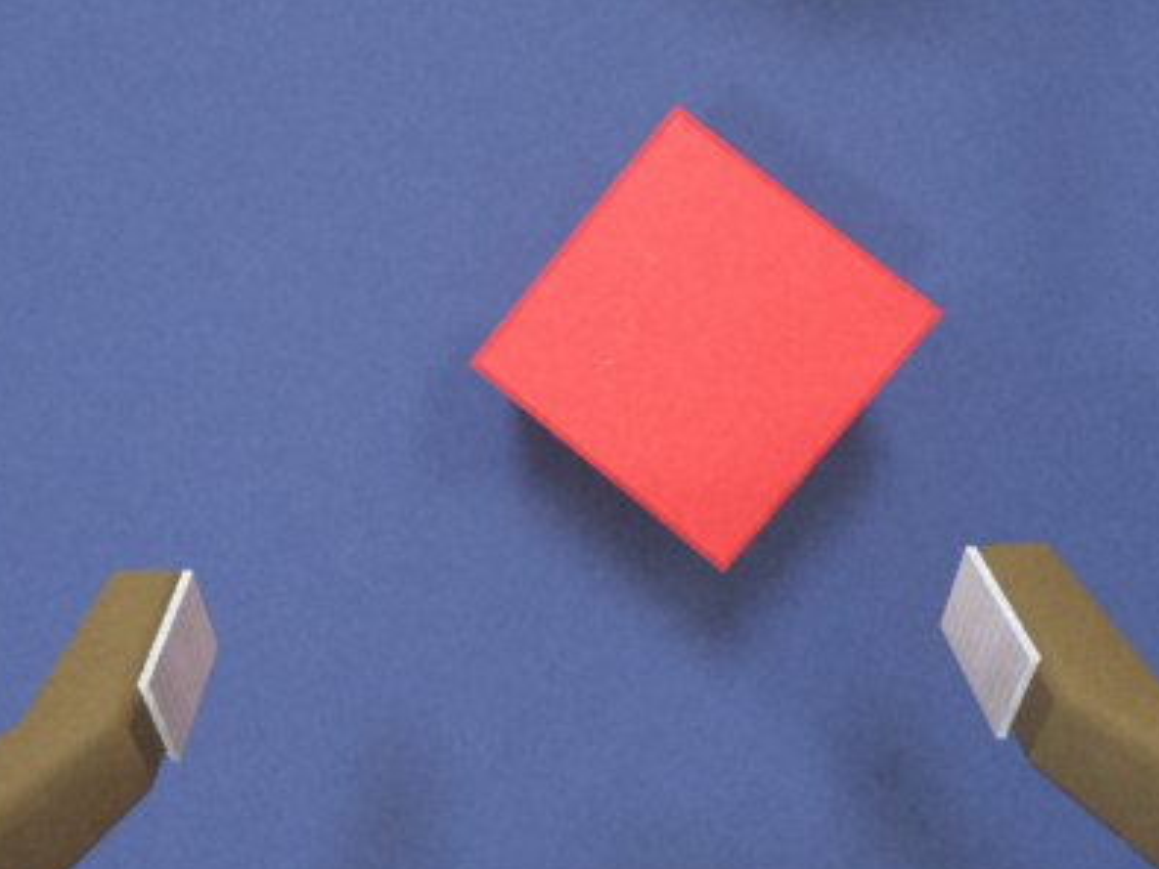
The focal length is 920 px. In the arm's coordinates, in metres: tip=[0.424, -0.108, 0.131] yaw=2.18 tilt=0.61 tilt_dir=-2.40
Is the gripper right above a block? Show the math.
Block: pixel (702, 339)
Where the gripper would land if it went straight down: (593, 507)
Offset right in the image: about 0.018 m
Offset up in the image: about 0.030 m
Image right, in the arm's axes = (cos(yaw), sin(yaw)) = (cos(2.18), sin(2.18)) = (-0.572, 0.820)
Image up, in the arm's axes = (-sin(yaw), cos(yaw)) = (-0.820, -0.572)
Move = offset right * image right + offset up * image up = 0.018 * (-0.572, 0.820) + 0.030 * (-0.820, -0.572) = (-0.035, -0.002) m
Goal = tip + move = (0.424, -0.108) + (-0.035, -0.002) = (0.389, -0.110) m
Length of the move = sqrt((-0.035)^2 + (-0.002)^2) = 0.035 m
Lined up (within 0.02 m)? 0.035 >= 0.02, so no
